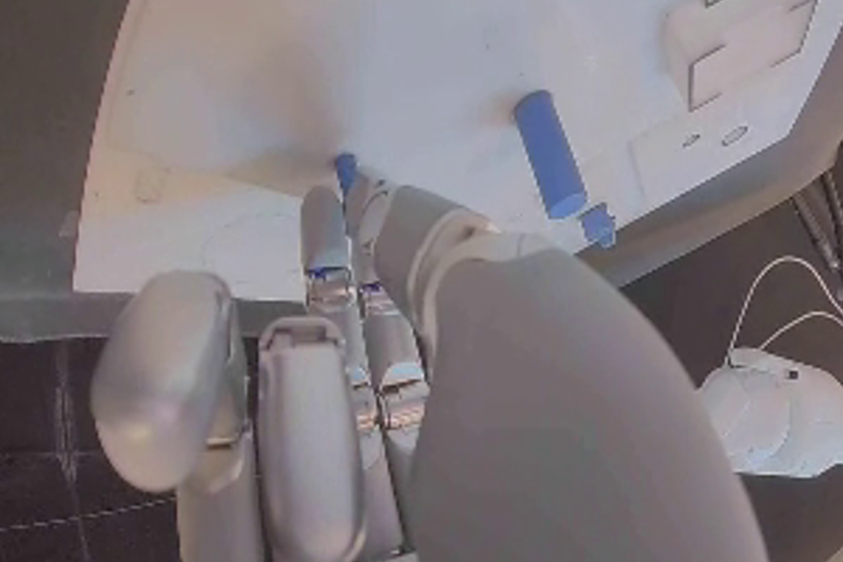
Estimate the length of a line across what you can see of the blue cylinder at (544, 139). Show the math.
True size: about 4.2 cm
Edges: (529, 94), (570, 213)
Size in the image = sqrt((570 - 529)^2 + (213 - 94)^2) = 126 px
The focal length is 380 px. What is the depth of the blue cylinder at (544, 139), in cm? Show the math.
Depth = focal length * true size / size in the image = 380 * 4.2 / 126 = 12.7 cm
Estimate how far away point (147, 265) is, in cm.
15.5
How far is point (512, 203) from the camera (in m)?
0.24
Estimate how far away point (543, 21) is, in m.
0.12
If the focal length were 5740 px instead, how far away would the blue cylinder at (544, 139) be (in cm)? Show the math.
Depth = focal length * true size / size in the image = 5740 * 4.2 / 126 = 191.3 cm
